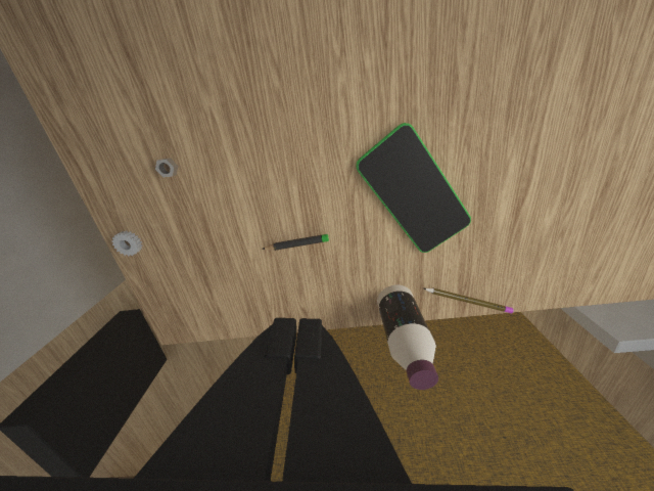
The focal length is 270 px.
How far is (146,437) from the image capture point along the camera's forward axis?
1848 millimetres

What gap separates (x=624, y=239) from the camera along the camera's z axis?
0.354 metres

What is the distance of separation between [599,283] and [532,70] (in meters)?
0.317

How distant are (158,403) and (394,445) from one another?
173.5 centimetres

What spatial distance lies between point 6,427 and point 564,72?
158.2 centimetres

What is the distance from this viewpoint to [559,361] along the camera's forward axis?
703 millimetres

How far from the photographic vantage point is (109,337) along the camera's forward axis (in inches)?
46.51

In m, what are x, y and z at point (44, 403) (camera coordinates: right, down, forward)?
(-0.963, 0.538, 0.909)

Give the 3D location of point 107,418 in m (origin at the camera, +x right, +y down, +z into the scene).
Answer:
(-0.916, 0.724, 1.115)

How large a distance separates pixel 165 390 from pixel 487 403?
69.69 inches

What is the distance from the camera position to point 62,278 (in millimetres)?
543

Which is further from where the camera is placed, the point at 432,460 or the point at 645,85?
the point at 432,460

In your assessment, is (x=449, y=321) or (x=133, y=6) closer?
(x=133, y=6)

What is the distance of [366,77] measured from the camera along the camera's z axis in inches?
10.81

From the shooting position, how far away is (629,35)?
25.8 centimetres

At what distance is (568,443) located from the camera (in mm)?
541

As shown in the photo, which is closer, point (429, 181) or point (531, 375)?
point (429, 181)
